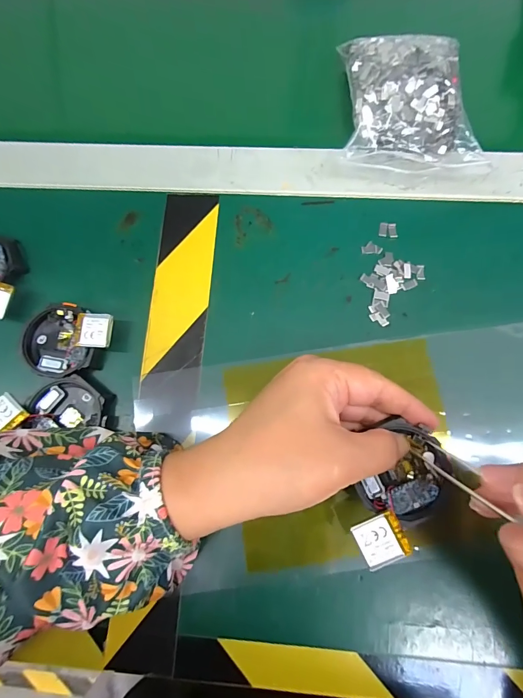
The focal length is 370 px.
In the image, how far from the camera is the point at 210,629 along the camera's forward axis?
0.221 meters

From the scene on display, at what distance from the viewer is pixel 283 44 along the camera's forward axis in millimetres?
1654

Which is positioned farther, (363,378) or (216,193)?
(216,193)

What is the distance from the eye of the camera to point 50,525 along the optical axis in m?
0.148

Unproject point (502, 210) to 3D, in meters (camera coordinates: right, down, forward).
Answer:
(0.173, -0.099, 0.263)

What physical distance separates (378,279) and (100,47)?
0.731 m

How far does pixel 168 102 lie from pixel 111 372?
30.08 inches

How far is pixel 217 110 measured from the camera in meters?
0.859

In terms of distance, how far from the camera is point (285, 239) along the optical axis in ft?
0.854

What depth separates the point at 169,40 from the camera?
741mm

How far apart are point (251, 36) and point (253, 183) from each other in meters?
0.884

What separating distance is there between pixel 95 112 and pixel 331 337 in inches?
27.21

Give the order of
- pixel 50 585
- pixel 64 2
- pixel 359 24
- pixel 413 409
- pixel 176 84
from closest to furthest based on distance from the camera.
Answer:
pixel 50 585 < pixel 413 409 < pixel 64 2 < pixel 176 84 < pixel 359 24

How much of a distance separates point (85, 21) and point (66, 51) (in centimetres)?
7.1

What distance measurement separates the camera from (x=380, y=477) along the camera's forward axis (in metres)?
0.192

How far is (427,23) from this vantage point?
1.526 m

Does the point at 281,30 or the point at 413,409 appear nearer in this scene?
the point at 413,409

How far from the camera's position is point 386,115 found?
0.266 m

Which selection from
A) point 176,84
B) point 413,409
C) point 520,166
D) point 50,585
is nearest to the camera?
point 50,585

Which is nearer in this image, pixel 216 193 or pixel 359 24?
pixel 216 193

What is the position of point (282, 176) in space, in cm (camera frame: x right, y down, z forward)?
(1.5, -12.8, 27.1)

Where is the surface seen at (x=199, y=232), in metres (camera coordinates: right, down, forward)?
(-0.045, -0.084, 0.264)

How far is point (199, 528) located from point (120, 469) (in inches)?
1.73
